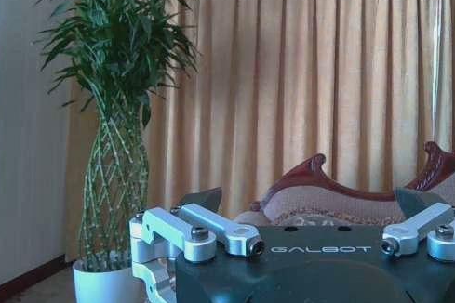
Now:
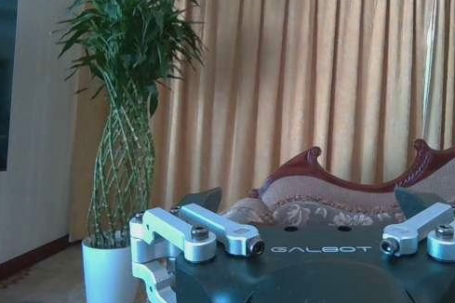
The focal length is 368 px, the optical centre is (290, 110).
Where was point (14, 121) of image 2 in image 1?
[1, 138]
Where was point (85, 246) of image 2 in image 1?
[76, 270]
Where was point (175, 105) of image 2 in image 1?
[171, 115]
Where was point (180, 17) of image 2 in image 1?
[170, 21]
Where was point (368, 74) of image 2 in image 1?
[372, 75]
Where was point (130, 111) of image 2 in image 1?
[121, 123]
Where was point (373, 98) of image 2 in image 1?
[379, 100]
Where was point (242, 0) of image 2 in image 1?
[237, 2]
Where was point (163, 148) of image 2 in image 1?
[160, 160]
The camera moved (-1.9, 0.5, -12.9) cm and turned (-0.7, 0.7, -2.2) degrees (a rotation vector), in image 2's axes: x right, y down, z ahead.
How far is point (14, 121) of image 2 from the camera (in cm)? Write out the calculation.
Same point in image 1: (1, 138)
Lens distortion: small
Corrected for the turn = (1, 138) rotated by (0.7, -0.7, 2.2) degrees = (-7, 122)
Disparity in x = -7 − 14 = -21 px
Pixels from centre = -7 − 290 = -297 px
Depth = (focal length × move right − pixels from centre × move ahead) ÷ disparity = (368 × (-1.9) − (-297) × (-12.9)) ÷ (-21) = (-699.2 − 3831.3) ÷ (-21) = -4530.5 ÷ (-21) = 215.7 cm
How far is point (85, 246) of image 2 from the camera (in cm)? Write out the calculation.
Same point in image 1: (76, 270)
Lens distortion: small
Corrected for the turn = (76, 270) rotated by (0.7, -0.7, 2.2) degrees = (65, 257)
Disparity in x = 65 − 85 = -20 px
Pixels from centre = 65 − 290 = -225 px
Depth = (focal length × move right − pixels from centre × move ahead) ÷ disparity = (368 × (-1.9) − (-225) × (-12.9)) ÷ (-20) = (-699.2 − 2902.5) ÷ (-20) = -3601.7 ÷ (-20) = 180.1 cm
